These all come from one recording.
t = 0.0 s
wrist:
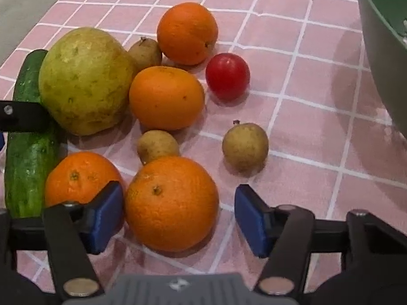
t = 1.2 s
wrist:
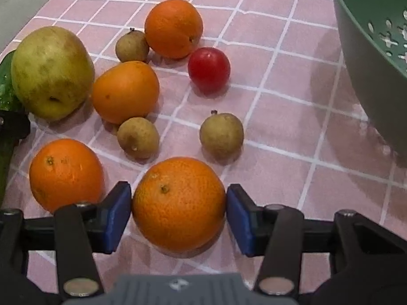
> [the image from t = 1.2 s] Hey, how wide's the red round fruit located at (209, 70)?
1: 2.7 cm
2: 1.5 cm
1
